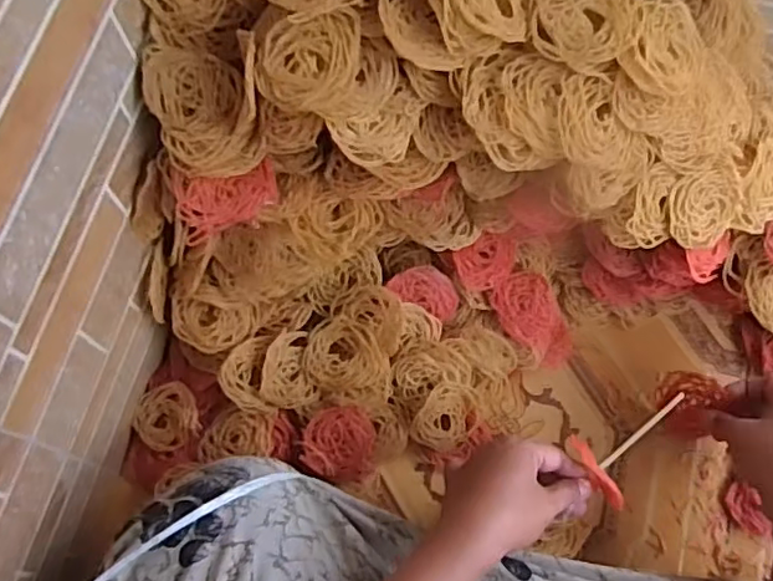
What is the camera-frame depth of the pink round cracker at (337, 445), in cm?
57.4
